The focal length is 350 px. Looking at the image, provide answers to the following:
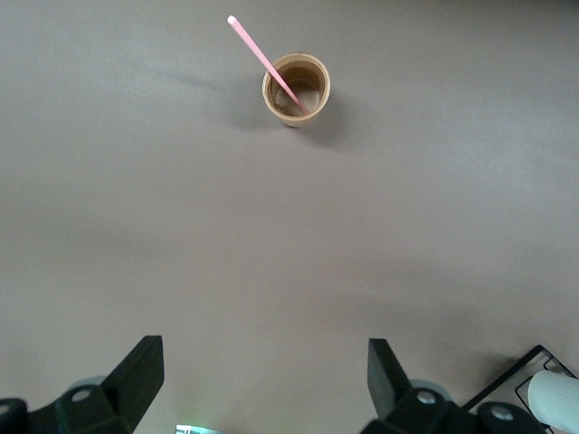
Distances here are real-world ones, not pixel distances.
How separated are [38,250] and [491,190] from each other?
2.525ft

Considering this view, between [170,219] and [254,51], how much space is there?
0.32 meters

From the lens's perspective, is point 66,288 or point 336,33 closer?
point 336,33

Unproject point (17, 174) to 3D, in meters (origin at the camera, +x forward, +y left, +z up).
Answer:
(0.574, 0.454, 0.072)

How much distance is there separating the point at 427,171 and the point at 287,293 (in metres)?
0.31

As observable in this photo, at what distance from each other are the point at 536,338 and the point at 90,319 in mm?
791

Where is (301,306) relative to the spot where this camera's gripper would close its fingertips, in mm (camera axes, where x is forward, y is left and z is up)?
(445, -28, -94)

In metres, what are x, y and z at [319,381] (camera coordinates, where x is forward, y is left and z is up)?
(0.635, -0.051, -0.297)

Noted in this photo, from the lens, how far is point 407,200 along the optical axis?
0.57m

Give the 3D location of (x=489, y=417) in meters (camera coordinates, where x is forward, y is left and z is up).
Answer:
(0.094, -0.054, -0.054)

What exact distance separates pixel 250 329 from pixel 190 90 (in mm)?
412

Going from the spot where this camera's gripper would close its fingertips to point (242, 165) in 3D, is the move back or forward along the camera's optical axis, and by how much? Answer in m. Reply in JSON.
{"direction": "forward", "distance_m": 0.401}

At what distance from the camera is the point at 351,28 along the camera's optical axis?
1.716 ft

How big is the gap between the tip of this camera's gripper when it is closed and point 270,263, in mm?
432

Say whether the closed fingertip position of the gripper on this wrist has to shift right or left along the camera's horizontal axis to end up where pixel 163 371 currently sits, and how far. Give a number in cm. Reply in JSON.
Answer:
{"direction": "left", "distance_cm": 4.6}

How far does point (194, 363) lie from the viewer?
24.96 inches

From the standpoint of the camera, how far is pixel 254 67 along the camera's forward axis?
21.12 inches

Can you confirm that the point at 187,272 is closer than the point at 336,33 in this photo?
No

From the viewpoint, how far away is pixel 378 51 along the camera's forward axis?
1.733ft

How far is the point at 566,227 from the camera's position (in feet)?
1.88

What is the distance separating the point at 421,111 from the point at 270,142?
0.791 feet

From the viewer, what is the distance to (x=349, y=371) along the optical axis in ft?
2.07

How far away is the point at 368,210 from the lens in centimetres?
57.5

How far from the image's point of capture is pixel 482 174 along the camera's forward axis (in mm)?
560
